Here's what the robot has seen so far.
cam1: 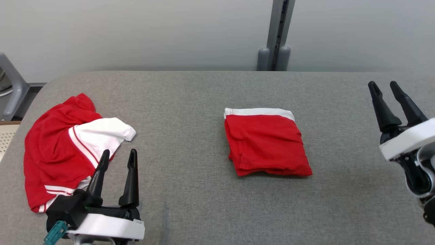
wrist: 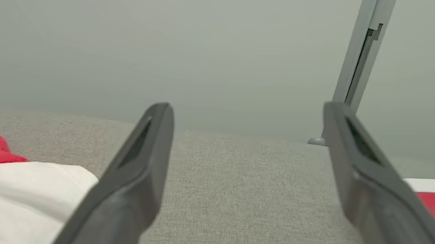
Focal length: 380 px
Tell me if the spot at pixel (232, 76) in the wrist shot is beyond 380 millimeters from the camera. yes
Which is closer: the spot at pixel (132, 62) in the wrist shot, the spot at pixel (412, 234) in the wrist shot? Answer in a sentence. The spot at pixel (412, 234) in the wrist shot is nearer the lens.
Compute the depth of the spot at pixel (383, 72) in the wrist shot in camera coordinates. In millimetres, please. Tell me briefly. Approximately 740 millimeters.
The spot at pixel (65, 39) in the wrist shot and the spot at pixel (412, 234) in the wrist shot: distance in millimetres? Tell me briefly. About 693 millimeters.
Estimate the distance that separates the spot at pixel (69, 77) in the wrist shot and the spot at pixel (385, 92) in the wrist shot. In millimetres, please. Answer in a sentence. I'd say 612 millimeters.
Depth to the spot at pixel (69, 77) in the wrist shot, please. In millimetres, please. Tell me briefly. Roughly 707 millimeters.
